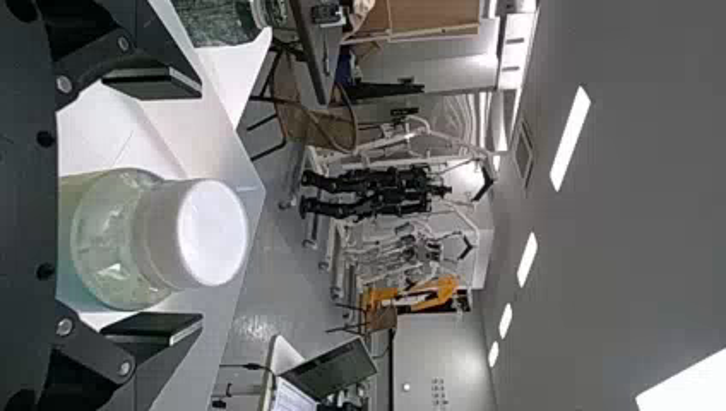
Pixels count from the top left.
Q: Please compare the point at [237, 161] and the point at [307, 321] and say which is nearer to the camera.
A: the point at [237, 161]
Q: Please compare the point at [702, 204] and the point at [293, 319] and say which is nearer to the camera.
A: the point at [702, 204]
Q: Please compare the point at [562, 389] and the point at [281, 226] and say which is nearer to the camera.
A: the point at [281, 226]
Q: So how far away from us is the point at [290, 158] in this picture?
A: about 10.6 feet
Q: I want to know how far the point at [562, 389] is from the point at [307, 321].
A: about 9.7 feet
